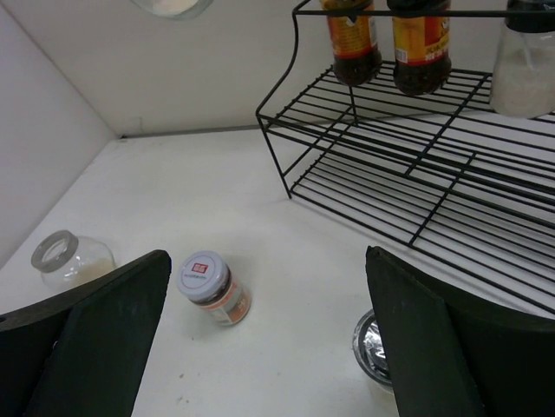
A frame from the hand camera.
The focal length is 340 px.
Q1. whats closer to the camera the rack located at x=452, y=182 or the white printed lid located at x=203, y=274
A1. the white printed lid

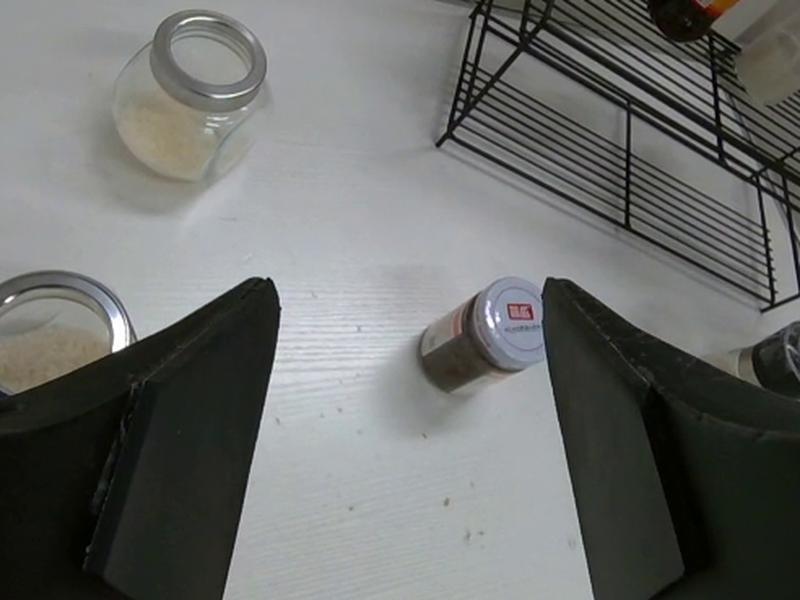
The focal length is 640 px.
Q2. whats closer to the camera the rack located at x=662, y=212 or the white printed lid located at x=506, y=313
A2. the white printed lid

